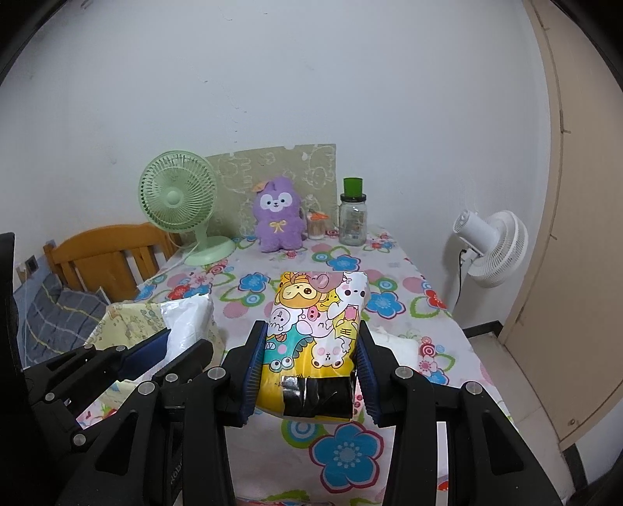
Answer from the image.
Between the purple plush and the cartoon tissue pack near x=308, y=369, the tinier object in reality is the cartoon tissue pack.
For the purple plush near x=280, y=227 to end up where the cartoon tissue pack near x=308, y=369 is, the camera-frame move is 0.08 metres right, 0.15 metres down and 0.55 metres back.
